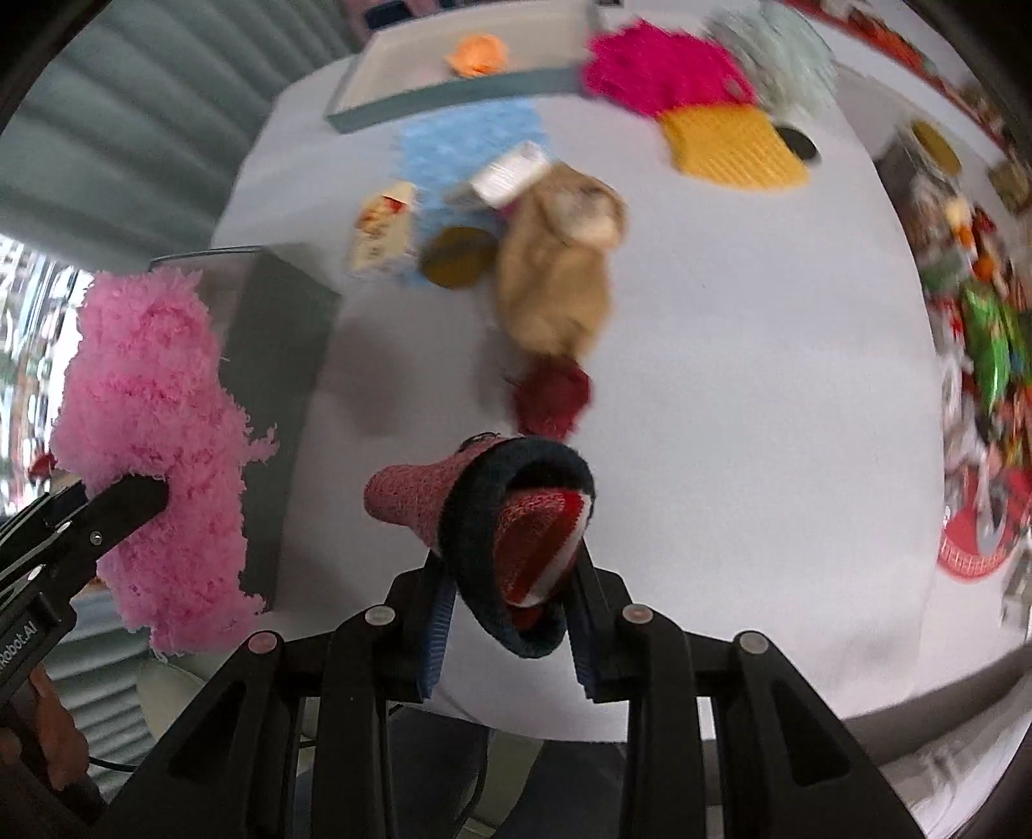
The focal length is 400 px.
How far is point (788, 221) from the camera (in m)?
0.20
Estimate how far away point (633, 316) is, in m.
0.23
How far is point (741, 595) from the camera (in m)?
0.20
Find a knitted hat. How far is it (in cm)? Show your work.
Location: (514, 566)
Endpoints: (451, 574), (574, 452)
Apparent span = sqrt((574 - 451)^2 + (574 - 452)^2) = 173 px
Actual span: about 4.0 cm
Depth = focal length * actual span / apparent span = 400 * 4.0 / 173 = 9.2 cm
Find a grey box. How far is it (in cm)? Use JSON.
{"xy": [274, 319], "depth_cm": 21.4}
